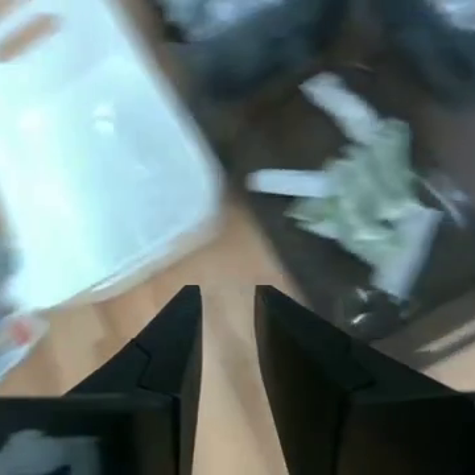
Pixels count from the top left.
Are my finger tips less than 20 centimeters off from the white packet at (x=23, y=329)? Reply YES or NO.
NO
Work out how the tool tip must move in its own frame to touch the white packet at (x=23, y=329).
left by 14.2 centimeters / down by 12.6 centimeters / forward by 18.4 centimeters
